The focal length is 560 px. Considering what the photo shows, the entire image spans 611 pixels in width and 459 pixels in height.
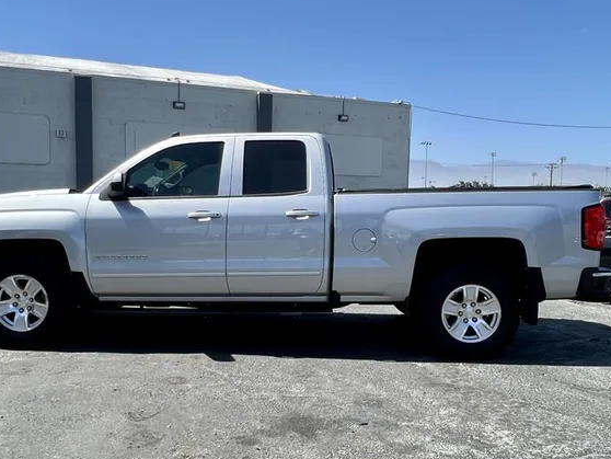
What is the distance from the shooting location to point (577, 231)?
5.21 meters

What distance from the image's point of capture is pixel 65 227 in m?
5.34

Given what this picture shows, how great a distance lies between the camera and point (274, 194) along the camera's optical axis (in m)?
5.44

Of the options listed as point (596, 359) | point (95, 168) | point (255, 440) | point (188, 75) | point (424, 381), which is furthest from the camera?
point (188, 75)

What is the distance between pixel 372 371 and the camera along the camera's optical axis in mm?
4919

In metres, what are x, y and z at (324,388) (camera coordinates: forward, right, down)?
(4.46, 0.15, 1.26)

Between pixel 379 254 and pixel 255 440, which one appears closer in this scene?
pixel 255 440

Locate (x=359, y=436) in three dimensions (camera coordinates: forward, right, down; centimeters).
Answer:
(358, 34, 132)

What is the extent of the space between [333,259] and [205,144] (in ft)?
5.65

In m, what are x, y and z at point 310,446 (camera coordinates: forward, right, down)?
(3.41, 0.03, 1.32)

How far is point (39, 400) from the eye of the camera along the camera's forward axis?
13.3ft

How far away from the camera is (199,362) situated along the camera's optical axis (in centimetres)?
506

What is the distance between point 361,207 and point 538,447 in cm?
255

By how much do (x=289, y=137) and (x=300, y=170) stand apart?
38 centimetres

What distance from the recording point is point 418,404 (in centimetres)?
416

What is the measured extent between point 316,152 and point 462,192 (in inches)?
56.6

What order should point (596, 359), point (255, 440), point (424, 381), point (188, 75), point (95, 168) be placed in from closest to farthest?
point (255, 440) → point (424, 381) → point (596, 359) → point (95, 168) → point (188, 75)

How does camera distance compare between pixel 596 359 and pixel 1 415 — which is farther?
pixel 596 359

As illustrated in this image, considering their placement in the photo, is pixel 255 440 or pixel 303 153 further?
pixel 303 153

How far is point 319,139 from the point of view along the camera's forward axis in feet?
18.8

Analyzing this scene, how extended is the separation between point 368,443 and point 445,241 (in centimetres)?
239

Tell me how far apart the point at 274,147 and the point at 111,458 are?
334 centimetres

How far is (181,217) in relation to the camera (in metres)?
5.34
